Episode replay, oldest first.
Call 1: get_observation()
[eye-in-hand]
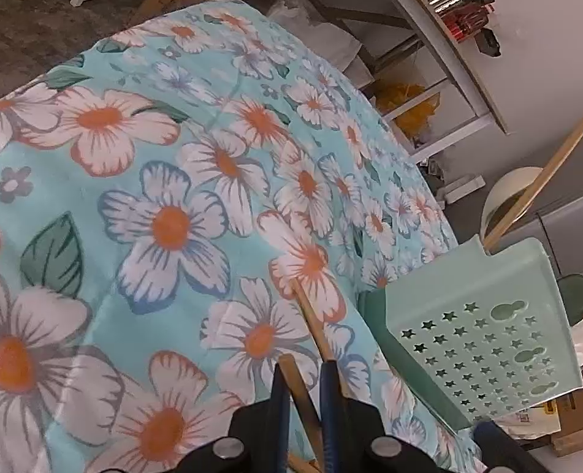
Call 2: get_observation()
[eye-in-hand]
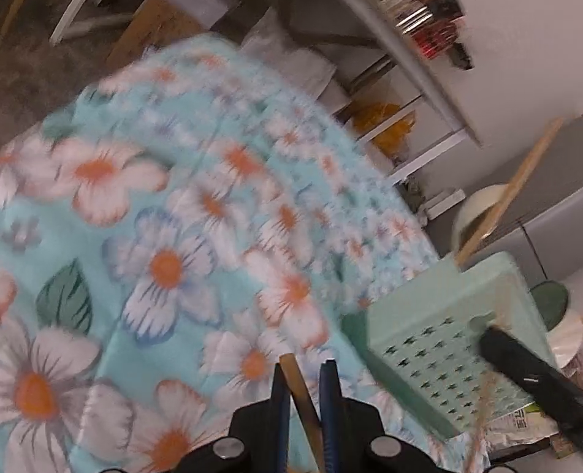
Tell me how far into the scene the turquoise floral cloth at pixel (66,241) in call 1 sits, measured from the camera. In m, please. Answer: Roughly 0.117 m from the viewpoint.
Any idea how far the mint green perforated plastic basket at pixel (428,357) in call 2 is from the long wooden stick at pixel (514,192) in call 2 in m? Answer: The distance is about 0.137 m.
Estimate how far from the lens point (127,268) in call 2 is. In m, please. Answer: Approximately 0.153 m.
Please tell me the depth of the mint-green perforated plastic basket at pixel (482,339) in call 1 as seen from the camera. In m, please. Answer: The camera is 0.234 m from the mint-green perforated plastic basket at pixel (482,339) in call 1.
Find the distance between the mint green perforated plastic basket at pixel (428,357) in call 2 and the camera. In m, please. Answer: I'd say 0.261 m.
